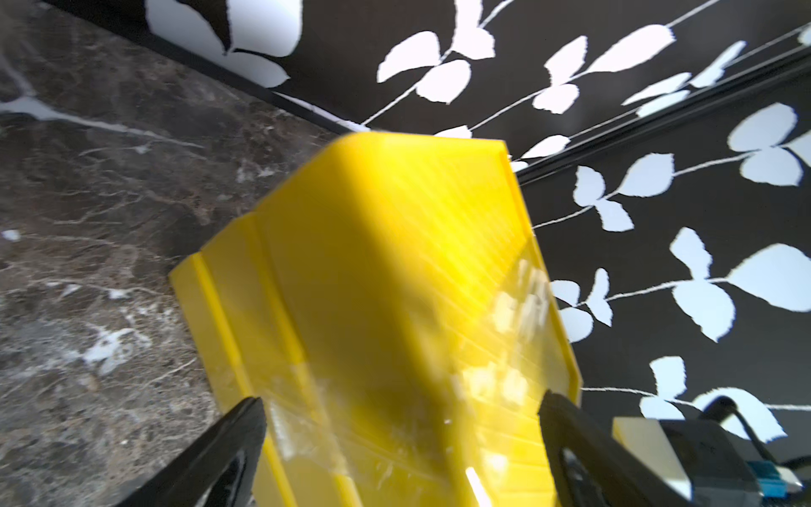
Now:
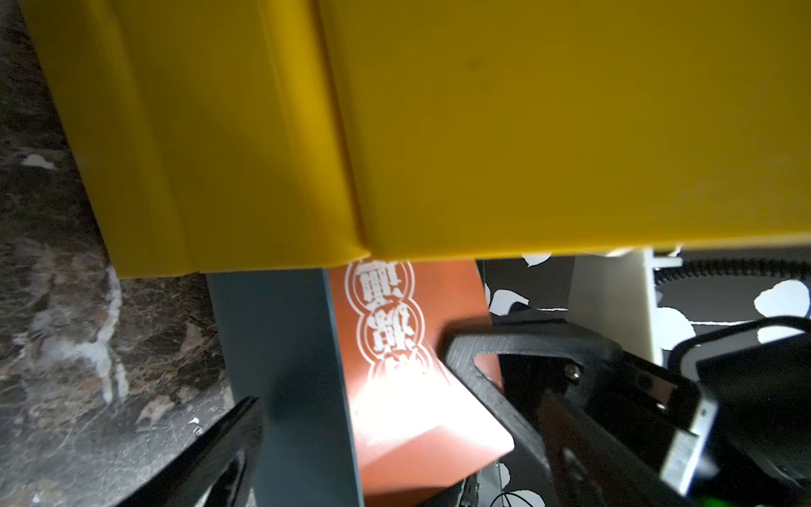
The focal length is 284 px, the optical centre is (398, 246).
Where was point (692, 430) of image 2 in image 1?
out of view
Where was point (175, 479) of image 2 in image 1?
on the gripper
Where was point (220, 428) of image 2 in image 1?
on the gripper
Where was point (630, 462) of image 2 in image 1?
on the gripper
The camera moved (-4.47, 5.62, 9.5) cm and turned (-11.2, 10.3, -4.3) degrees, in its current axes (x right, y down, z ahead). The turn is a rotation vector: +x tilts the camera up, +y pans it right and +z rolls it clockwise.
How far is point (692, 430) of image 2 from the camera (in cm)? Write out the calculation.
In image 1: out of view, so can't triangulate
Depth by eye ~ 10.1 cm
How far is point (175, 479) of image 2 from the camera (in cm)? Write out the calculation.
In image 1: it moves with the camera, so can't triangulate
Depth by eye ~ 6.2 cm
